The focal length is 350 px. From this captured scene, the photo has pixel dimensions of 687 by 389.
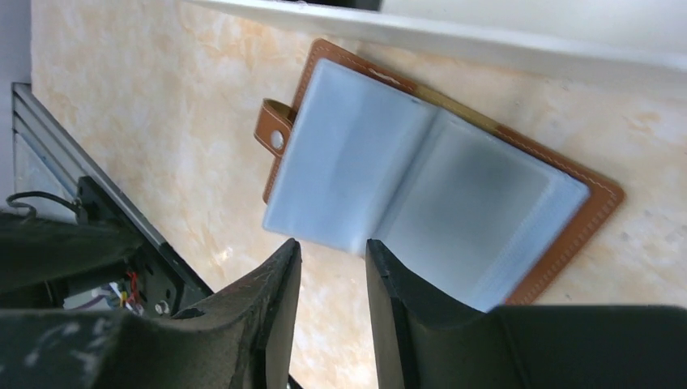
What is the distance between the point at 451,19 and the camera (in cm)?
16.2

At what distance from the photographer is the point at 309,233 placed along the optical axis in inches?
7.15

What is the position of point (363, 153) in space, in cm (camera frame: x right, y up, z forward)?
(1.0, 2.1, 17.3)

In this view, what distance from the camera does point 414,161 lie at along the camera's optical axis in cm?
17.3

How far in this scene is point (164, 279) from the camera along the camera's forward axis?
1.098 feet

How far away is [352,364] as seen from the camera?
0.239 m

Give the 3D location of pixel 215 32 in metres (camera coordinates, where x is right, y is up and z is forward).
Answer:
(-0.091, 0.118, 0.249)

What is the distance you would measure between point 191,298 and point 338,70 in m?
0.266

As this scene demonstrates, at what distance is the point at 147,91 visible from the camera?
0.309m

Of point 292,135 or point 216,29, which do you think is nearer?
point 292,135

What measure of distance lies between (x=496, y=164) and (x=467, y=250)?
0.043 metres

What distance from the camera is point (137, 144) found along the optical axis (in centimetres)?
33.5

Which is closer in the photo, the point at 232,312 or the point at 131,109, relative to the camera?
the point at 232,312

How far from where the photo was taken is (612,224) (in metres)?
0.145

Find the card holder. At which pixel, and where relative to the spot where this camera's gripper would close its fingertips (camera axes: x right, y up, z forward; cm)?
(422,182), offset (4.3, 2.7, 2.5)

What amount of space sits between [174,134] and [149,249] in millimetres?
126

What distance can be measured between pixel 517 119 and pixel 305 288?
0.172 metres

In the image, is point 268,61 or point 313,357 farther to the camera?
point 313,357
